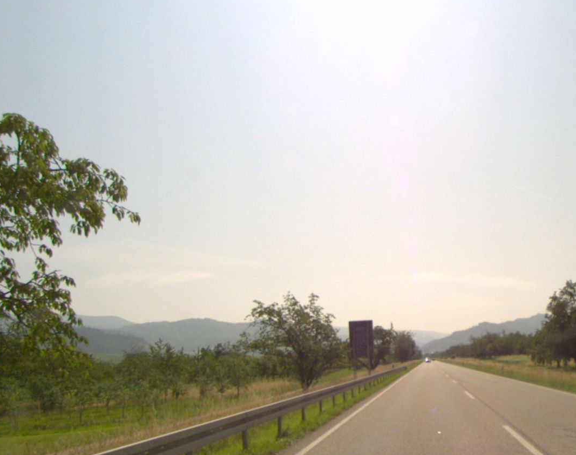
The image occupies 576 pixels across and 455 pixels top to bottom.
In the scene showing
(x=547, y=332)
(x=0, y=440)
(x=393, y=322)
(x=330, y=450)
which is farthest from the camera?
(x=393, y=322)

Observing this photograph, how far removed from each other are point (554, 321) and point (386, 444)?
61.0m

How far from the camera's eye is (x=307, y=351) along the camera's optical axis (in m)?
30.1

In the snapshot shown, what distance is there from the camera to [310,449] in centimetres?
897

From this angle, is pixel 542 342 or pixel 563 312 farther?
pixel 542 342

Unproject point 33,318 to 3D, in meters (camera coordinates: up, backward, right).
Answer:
(-1.54, -9.14, -3.86)

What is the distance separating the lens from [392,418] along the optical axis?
12.9 m

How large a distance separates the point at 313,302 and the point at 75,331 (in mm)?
25296

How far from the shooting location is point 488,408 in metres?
13.6

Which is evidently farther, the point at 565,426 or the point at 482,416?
the point at 482,416

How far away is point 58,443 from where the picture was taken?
2695 centimetres

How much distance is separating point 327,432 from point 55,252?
20.2 ft

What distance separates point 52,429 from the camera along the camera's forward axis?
115 ft

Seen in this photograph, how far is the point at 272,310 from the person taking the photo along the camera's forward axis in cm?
2974

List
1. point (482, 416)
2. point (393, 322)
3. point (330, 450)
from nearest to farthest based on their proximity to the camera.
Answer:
point (330, 450) < point (482, 416) < point (393, 322)

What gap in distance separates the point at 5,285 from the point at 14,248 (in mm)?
1154

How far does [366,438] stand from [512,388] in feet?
49.7

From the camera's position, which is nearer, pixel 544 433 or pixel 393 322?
pixel 544 433

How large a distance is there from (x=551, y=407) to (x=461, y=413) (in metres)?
3.08

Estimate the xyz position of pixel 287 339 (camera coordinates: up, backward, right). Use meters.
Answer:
(-6.53, -30.34, 0.02)

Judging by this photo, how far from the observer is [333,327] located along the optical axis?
106 ft

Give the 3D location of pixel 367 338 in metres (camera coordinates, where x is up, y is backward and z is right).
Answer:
(-7.39, -33.89, 5.47)

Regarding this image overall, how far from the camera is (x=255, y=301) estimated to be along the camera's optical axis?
1207 inches
